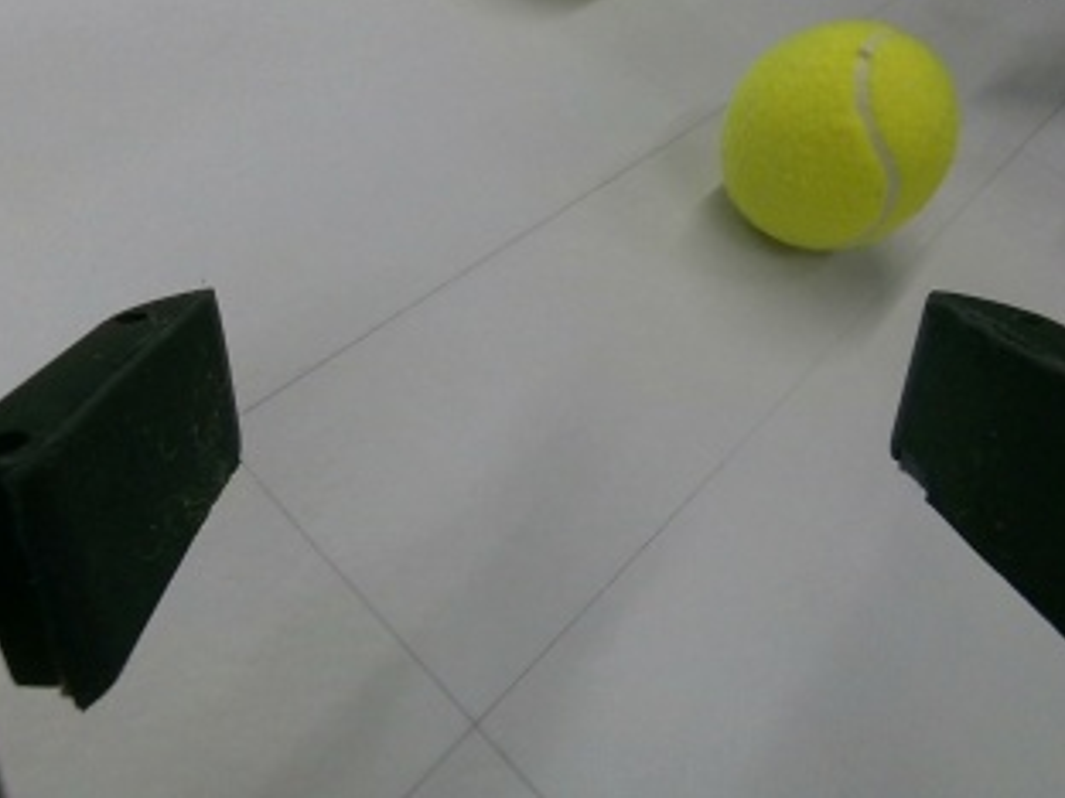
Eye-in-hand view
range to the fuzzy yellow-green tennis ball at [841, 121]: 7.8 inches
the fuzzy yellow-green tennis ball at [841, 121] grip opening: 2.5 inches
